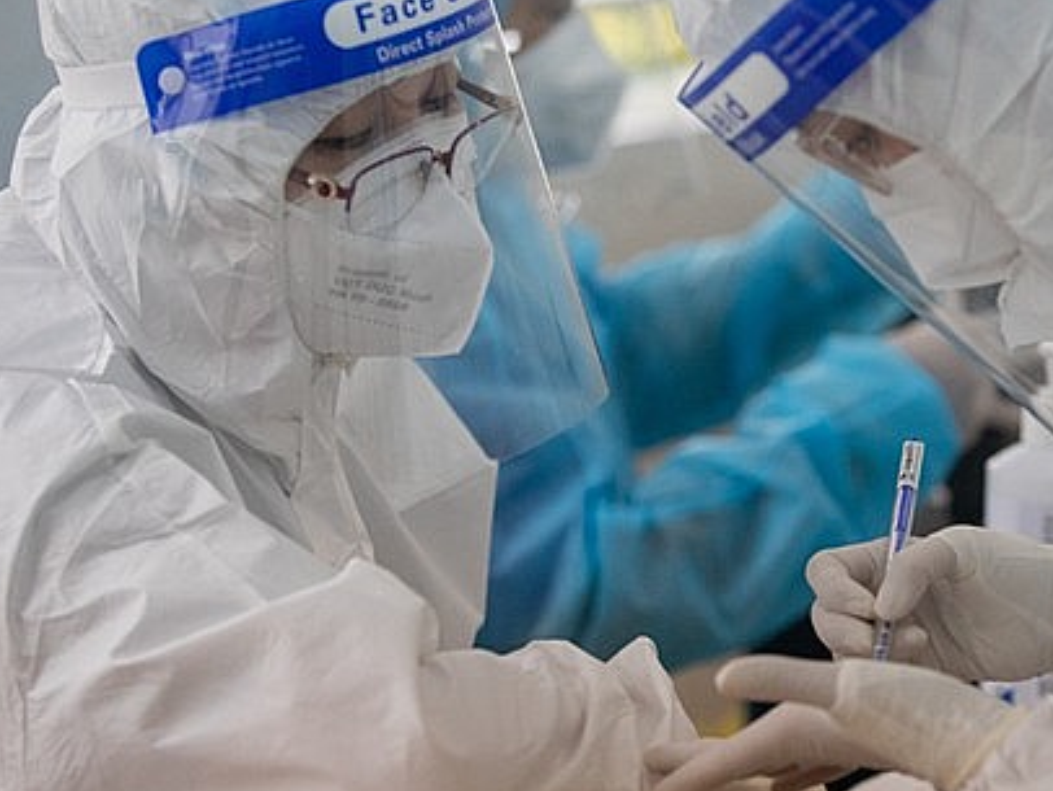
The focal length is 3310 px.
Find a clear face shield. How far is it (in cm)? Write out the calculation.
Pixel: (403, 182)
Opposite edges: (278, 6), (574, 421)
Span in the image = sqrt((574 - 278)**2 + (421 - 6)**2) = 510 px
True span ~ 26.5 cm
Distance from the camera = focal length * true span / span in the image = 3310 * 26.5 / 510 = 172.0 cm
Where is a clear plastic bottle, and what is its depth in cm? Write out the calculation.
Pixel: (1046, 494)
Opposite edges: (1036, 701), (1051, 341)
Span in the image = sqrt((1051 - 1036)**2 + (701 - 341)**2) = 360 px
True span ~ 21.3 cm
Distance from the camera = focal length * true span / span in the image = 3310 * 21.3 / 360 = 195.8 cm
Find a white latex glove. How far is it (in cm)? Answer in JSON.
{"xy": [973, 602], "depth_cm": 175.8}
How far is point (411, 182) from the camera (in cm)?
172.6
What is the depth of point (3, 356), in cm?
166.7
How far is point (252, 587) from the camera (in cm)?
156.9
